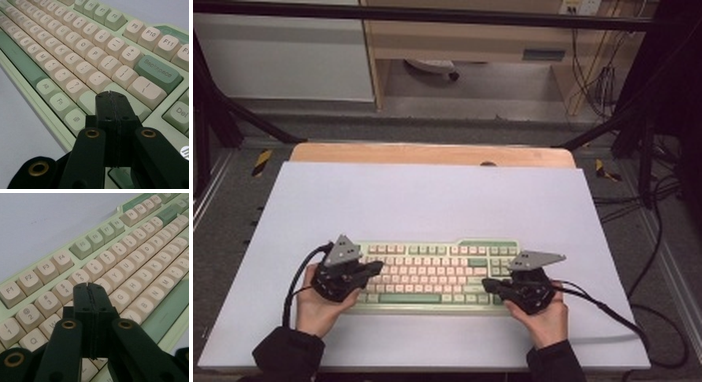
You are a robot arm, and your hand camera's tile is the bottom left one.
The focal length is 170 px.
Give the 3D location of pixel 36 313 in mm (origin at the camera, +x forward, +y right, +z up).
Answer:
(131, -46, -21)

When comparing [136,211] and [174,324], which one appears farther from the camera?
[136,211]

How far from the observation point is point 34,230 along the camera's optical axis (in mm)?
234

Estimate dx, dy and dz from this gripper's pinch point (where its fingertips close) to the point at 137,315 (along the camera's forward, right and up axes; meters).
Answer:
(0.037, 0.043, -0.016)

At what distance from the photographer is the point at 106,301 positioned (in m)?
0.083

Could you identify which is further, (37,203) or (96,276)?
(37,203)

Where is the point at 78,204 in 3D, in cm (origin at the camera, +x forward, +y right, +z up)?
(28.5, -2.8, 13.9)

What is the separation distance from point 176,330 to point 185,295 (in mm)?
37

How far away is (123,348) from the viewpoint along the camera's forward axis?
0.058m

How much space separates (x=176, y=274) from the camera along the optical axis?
185 millimetres

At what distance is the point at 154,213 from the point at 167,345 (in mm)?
176

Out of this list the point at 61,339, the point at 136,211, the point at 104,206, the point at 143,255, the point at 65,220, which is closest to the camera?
the point at 61,339

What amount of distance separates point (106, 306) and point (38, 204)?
0.853ft

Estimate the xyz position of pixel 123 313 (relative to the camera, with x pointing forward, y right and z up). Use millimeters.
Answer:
(152, 24, -23)

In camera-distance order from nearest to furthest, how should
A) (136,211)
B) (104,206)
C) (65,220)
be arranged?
(136,211) < (65,220) < (104,206)

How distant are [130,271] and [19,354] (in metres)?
0.142

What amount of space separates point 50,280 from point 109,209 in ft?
0.628

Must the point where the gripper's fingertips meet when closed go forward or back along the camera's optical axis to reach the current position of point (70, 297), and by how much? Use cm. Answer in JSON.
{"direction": "forward", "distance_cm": 3.5}

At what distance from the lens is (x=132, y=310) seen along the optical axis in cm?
15.3

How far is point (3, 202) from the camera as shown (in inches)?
10.32

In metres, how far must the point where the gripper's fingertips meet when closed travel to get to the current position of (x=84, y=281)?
0.046

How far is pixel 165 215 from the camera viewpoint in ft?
0.772

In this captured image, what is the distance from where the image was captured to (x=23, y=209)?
25.7cm

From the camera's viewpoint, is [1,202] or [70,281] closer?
[70,281]

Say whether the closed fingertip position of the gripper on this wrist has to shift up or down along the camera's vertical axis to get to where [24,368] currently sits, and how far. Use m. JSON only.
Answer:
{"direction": "down", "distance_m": 0.017}

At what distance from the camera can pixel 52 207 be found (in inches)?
10.67
